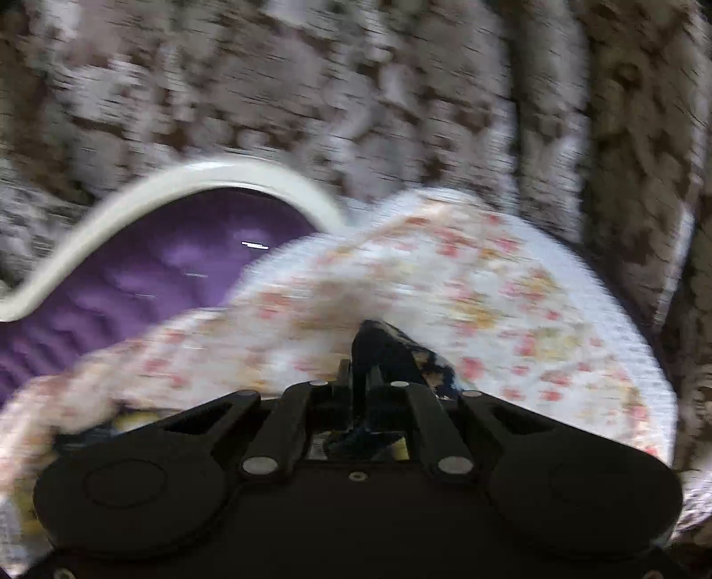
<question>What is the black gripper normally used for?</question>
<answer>Grasping and holding objects</answer>
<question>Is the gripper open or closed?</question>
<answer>The gripper looks closed or nearly closed.</answer>
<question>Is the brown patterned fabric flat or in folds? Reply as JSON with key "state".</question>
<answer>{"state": "in folds"}</answer>
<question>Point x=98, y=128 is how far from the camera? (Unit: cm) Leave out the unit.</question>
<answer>29.4</answer>
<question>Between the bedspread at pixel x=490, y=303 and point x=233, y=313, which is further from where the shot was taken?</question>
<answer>point x=233, y=313</answer>
